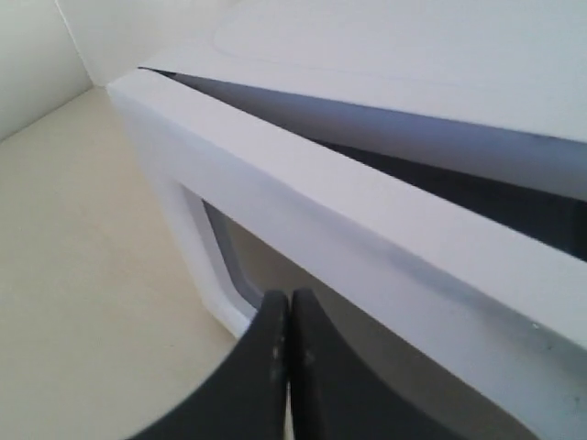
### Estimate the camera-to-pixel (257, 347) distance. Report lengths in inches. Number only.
3.4

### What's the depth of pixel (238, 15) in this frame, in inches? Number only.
14.3

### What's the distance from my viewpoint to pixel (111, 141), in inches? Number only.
28.9

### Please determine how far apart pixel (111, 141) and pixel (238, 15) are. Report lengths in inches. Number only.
17.8

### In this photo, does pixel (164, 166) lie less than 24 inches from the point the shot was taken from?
Yes

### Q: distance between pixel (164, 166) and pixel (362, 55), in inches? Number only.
5.4

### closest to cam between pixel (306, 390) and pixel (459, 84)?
pixel (306, 390)

